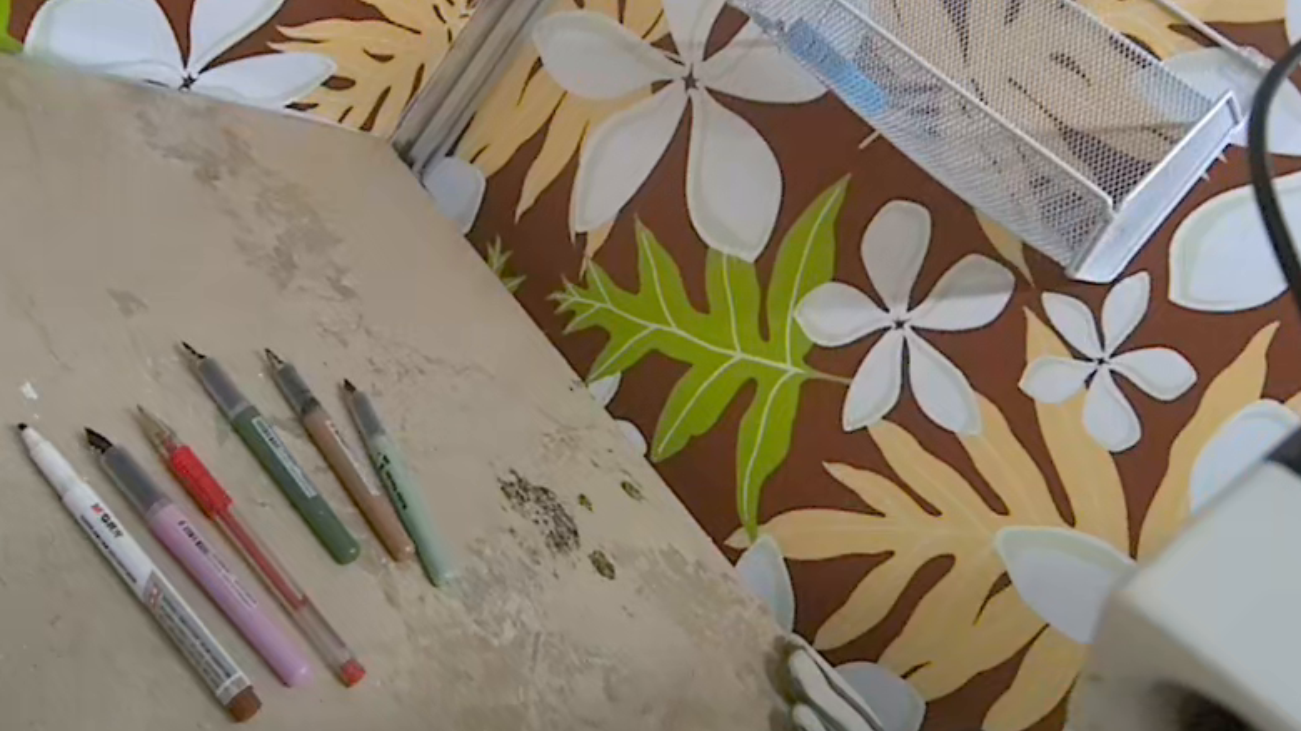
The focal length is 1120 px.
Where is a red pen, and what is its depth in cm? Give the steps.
Position in the image: (180, 458)
Edges: (139, 409), (361, 682)
Span in pixels = √((361 − 139)² + (682 − 409)²) = 352 px
Real span ≈ 13.8 cm
Depth = focal length × real span ÷ span in pixels = 1120 × 13.8 ÷ 352 = 43.9 cm
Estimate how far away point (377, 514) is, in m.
0.509
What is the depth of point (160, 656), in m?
0.382
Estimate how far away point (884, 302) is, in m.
0.760
